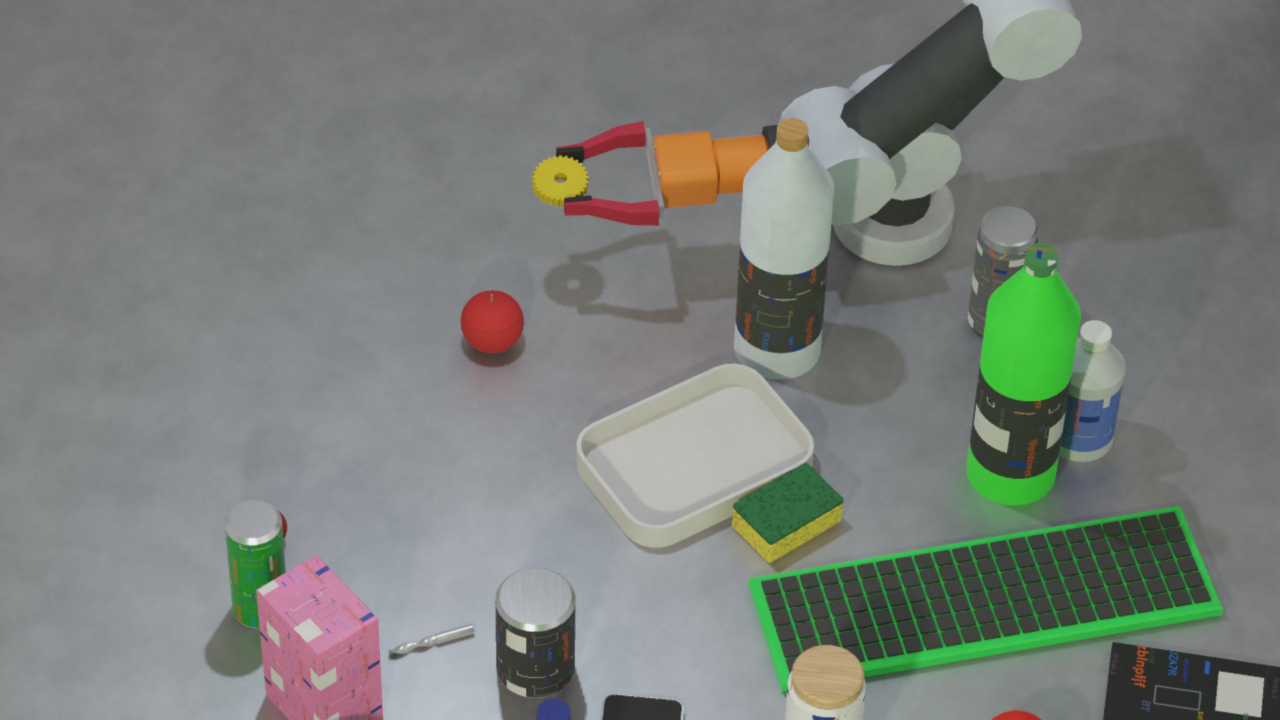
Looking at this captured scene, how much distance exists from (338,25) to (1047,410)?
0.984m

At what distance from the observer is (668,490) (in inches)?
146.84

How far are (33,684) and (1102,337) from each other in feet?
3.505

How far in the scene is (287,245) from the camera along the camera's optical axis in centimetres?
394.3

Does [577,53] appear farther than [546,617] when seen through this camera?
Yes

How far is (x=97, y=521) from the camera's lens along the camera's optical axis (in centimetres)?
369.3

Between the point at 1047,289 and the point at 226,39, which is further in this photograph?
the point at 226,39

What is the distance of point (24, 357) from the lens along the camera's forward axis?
3.832 m

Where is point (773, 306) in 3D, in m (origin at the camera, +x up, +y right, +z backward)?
(0.053, 0.131, -3.753)

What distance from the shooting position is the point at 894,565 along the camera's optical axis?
3659 mm

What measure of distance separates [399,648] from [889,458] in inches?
21.04

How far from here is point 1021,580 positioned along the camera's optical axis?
3.650 m

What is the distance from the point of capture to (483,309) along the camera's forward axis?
381.1 centimetres

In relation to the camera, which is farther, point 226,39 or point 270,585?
point 226,39

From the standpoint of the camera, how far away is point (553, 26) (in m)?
4.169

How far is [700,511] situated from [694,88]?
2.016ft

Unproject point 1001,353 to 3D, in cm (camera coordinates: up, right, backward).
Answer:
(0.6, 34.0, -358.2)
